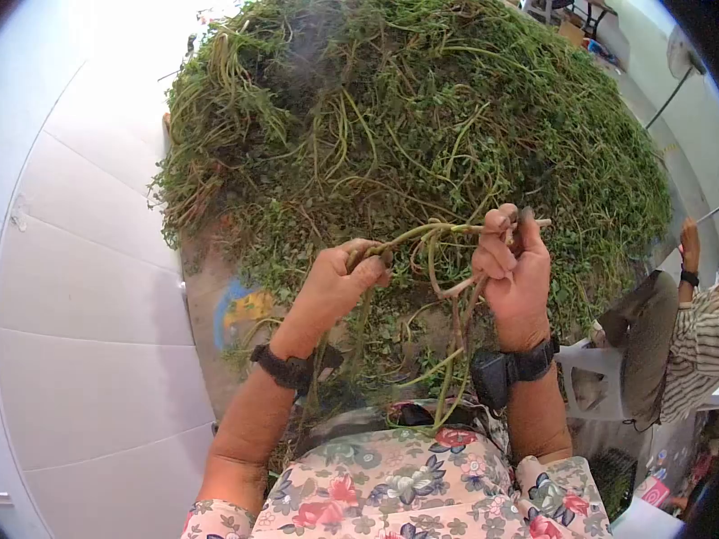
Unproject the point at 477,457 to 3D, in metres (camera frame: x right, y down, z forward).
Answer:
(0.113, 0.172, 0.195)

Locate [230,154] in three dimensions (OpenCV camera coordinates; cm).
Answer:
(-23.7, -21.8, 44.3)

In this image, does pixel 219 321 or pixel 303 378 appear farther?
pixel 219 321

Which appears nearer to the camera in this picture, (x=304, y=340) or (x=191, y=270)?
(x=304, y=340)

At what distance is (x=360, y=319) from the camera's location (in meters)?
0.409

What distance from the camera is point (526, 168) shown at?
0.421 m

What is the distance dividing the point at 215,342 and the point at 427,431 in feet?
1.250

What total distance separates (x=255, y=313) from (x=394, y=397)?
0.862ft

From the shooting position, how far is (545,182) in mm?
403

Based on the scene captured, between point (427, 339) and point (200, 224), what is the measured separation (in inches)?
18.74

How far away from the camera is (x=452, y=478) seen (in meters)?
0.175

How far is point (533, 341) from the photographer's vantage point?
8.96 inches

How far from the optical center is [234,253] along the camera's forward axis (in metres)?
0.464

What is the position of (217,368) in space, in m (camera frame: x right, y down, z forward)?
(-0.245, 0.173, 0.414)

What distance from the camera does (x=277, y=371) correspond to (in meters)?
0.253

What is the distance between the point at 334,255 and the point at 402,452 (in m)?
0.213

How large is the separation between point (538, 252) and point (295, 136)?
1.380 ft

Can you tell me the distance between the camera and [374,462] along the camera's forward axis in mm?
228

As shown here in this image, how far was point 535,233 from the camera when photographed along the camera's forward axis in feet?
0.757

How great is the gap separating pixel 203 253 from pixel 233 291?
111 millimetres
